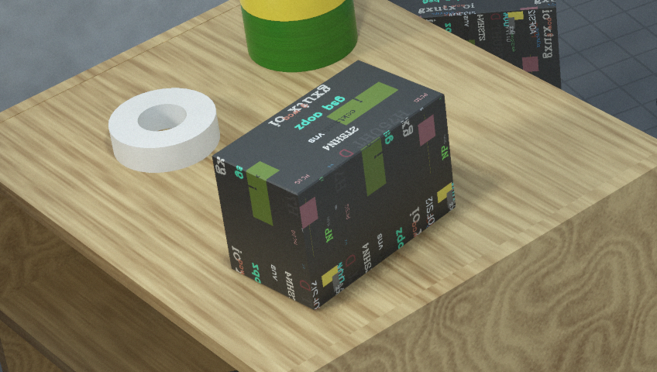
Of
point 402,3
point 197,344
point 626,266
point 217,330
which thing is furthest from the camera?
point 402,3

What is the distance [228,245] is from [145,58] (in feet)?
0.864

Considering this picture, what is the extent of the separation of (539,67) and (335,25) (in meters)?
0.278

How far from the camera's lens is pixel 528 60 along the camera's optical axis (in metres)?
1.707

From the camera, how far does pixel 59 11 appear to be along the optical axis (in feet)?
6.522

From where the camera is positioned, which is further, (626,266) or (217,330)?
(626,266)

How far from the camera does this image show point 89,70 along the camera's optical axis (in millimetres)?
1524

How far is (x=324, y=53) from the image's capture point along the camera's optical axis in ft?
4.879

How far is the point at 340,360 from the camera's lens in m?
1.240

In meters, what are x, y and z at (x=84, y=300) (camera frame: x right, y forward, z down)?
(-0.167, 1.530, 0.079)

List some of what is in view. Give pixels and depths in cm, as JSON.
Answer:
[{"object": "box", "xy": [335, 183], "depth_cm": 124.9}]

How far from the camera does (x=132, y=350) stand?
4.847 ft

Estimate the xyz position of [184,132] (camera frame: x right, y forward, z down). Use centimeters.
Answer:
(-9.2, 141.1, -3.4)

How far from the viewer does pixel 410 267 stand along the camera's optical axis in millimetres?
1298

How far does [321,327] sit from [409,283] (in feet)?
0.200

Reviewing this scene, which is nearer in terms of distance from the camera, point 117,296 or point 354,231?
point 354,231

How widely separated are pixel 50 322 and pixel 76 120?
14.3 cm

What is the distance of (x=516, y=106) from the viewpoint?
4.679ft
